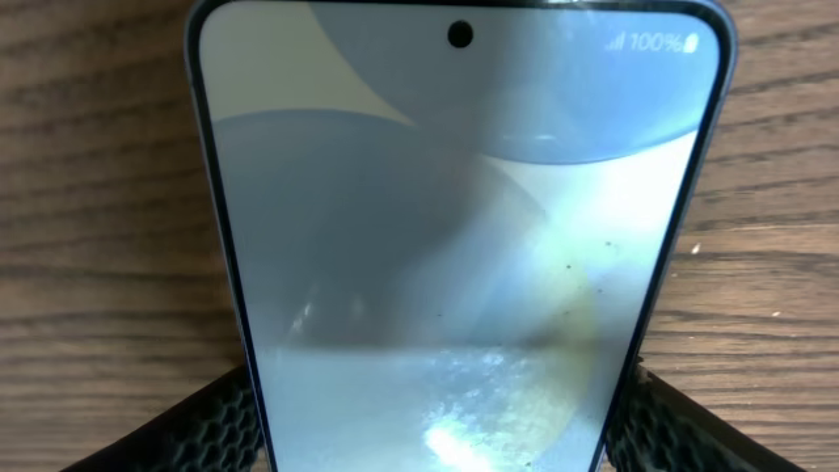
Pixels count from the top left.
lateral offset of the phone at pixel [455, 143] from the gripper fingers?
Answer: 0.6 centimeters to the right
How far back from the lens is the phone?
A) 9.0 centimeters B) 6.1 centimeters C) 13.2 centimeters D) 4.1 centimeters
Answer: B)
